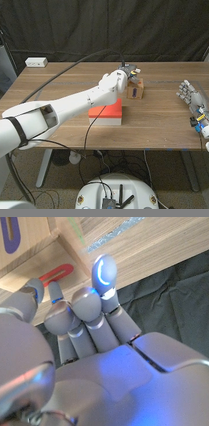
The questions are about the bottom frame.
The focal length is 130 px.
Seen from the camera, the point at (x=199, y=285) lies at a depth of 48 cm.
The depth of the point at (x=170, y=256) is 40 cm.
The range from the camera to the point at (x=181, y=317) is 49 cm.
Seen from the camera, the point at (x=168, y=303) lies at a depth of 50 cm.
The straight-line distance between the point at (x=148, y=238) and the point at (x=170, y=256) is 15 cm.
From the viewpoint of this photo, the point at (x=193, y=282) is 49 cm away.
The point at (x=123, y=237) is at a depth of 26 cm.
